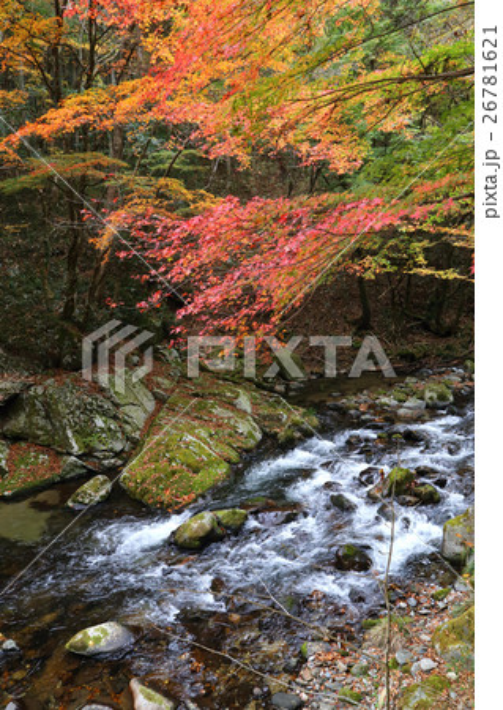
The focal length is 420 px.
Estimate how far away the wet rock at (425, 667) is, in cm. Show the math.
Edge pixels: (411, 667), (437, 664)
True size ~ 20.5 cm
Size in pixels = sqrt((437 - 411)**2 + (667 - 664)**2) = 26 px
Depth = focal length * true size / size in pixels = 420 * 20.5 / 26 = 331.2 cm
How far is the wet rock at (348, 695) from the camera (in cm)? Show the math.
Edge pixels: (338, 692), (361, 699)
True size ~ 18.0 cm
Size in pixels = sqrt((361 - 338)**2 + (699 - 692)**2) = 24 px
Depth = focal length * true size / size in pixels = 420 * 18.0 / 24 = 315.0 cm
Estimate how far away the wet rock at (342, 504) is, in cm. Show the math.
Edge pixels: (330, 496), (354, 510)
True size ~ 40.8 cm
Size in pixels = sqrt((354 - 330)**2 + (510 - 496)**2) = 28 px
Depth = focal length * true size / size in pixels = 420 * 40.8 / 28 = 612.0 cm
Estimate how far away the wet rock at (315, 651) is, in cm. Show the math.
Edge pixels: (301, 652), (329, 645)
True size ~ 26.0 cm
Size in pixels = sqrt((329 - 301)**2 + (652 - 645)**2) = 29 px
Depth = focal length * true size / size in pixels = 420 * 26.0 / 29 = 376.6 cm
